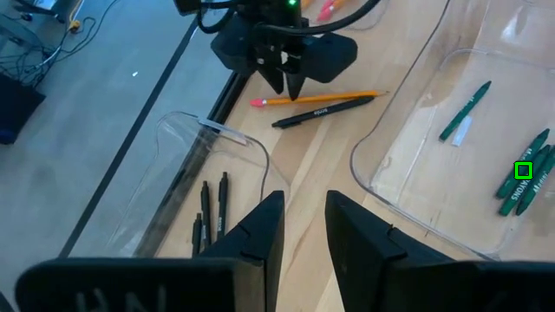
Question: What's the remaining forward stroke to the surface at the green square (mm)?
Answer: 173 millimeters.

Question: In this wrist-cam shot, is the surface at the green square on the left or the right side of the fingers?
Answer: Right.

